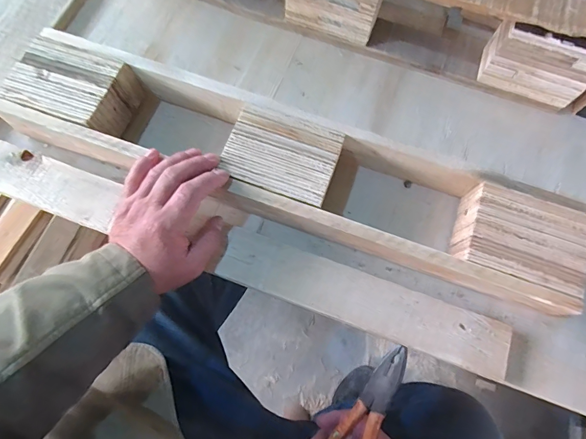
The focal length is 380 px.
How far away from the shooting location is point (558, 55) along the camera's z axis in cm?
43.9

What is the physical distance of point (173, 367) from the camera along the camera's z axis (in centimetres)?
47.9

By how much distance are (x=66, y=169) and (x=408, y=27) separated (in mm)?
491

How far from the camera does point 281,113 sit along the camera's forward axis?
1.421 feet

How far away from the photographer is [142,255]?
0.369m

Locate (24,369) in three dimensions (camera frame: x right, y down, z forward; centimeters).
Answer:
(-21.2, 11.9, 30.3)

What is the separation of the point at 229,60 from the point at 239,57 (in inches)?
0.60

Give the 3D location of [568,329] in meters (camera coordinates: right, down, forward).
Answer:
(0.306, 0.122, 0.418)

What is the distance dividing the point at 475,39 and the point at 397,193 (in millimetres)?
280

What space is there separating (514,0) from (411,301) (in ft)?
1.173

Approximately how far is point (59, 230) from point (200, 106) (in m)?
0.655

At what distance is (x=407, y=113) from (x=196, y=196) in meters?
0.308

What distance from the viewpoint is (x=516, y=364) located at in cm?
40.6

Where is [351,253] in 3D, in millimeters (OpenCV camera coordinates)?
(69, 41, 449)

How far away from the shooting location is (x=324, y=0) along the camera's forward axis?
1.619 feet

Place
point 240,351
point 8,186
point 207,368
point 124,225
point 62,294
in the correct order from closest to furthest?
point 62,294, point 124,225, point 8,186, point 207,368, point 240,351

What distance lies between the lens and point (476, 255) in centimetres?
38.5

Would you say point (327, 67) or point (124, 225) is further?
point (327, 67)

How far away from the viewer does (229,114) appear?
0.483 m

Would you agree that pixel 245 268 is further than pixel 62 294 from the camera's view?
Yes

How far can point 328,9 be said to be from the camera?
0.502 meters

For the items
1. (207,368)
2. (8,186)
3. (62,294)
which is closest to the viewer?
(62,294)

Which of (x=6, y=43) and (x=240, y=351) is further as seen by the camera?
(x=240, y=351)
